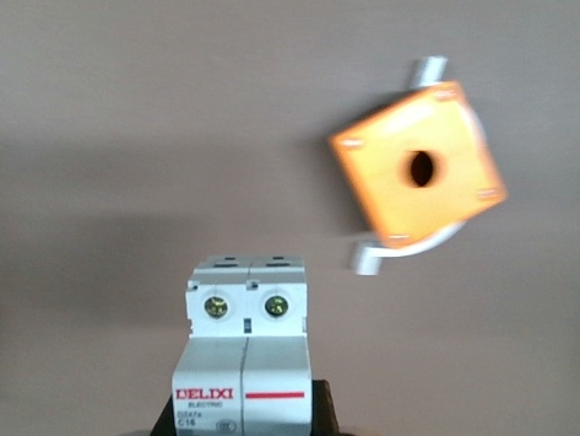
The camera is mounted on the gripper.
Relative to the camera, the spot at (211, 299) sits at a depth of 5.9 in.
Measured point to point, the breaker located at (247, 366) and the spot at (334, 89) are 9.2 in apart.
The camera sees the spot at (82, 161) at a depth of 12.8 in.
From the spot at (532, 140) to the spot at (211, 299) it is 11.1 in.
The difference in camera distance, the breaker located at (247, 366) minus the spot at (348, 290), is -8.6 in.
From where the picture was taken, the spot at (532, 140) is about 13.2 in away.
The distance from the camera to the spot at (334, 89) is 12.7 in.
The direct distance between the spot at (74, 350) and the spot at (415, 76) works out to 12.4 in.
